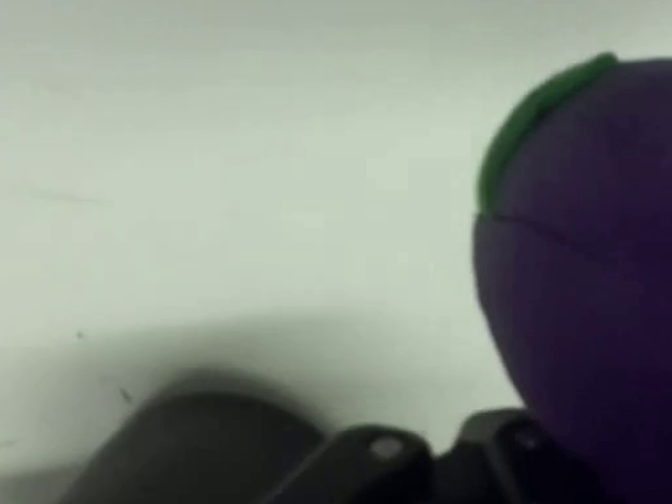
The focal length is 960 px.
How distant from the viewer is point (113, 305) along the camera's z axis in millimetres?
357

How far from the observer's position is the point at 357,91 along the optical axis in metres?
0.308

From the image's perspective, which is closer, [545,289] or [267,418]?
[545,289]

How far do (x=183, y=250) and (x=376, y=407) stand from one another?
8.8 centimetres

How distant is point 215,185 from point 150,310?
56 millimetres

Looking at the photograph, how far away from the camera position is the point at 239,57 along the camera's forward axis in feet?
1.023

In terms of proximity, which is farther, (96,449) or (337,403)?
(96,449)

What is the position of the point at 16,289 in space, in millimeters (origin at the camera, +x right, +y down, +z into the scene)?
(-114, 14, 364)

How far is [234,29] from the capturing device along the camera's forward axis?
12.16 inches

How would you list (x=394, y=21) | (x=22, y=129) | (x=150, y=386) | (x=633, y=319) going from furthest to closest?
(x=150, y=386) > (x=22, y=129) > (x=394, y=21) > (x=633, y=319)

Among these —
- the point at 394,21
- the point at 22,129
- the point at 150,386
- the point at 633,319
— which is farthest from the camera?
the point at 150,386

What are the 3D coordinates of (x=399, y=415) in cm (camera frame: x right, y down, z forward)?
(2.3, 6.0, 34.9)

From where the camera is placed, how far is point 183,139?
0.327 m

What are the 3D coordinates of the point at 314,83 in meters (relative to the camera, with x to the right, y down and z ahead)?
(-0.006, -0.053, 0.310)

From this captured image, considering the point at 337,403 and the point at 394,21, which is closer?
the point at 394,21

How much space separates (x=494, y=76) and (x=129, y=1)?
4.58 inches

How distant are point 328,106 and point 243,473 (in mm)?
120

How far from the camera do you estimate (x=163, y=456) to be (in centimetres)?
32.5

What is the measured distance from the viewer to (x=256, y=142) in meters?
0.322

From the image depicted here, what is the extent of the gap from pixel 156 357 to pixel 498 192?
23.9 cm

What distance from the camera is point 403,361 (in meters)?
0.341

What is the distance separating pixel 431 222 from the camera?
1.044ft

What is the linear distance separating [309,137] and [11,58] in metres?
0.100
